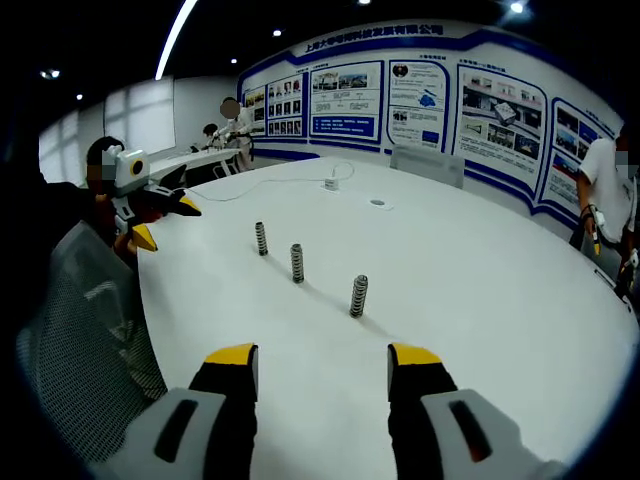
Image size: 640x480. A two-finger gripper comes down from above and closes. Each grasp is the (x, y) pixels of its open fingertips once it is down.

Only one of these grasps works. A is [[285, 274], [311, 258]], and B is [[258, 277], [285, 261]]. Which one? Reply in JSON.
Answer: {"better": "A", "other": "finger_hits_object"}

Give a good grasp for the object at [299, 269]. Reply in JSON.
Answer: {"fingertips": [[278, 267], [316, 263]]}

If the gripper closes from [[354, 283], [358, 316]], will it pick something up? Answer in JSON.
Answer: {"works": true}

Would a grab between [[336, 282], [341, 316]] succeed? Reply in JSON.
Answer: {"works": false, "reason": "slips"}

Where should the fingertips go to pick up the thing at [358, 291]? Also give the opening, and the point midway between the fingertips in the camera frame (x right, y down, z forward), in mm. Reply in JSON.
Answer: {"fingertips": [[342, 295], [373, 301]], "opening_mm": 36, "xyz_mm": [40, 59, 235]}

